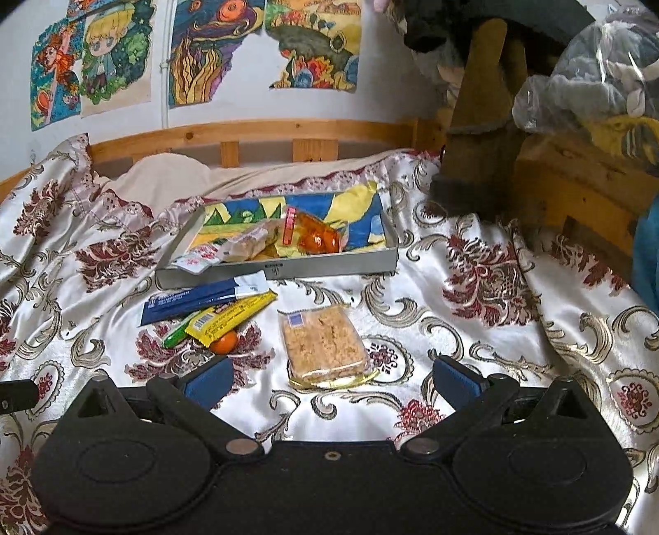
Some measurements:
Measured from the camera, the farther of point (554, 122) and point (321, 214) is point (321, 214).
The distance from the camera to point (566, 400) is seven centimetres.
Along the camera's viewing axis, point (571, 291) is twenty-seven centimetres out.
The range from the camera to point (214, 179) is sixty-five centimetres.
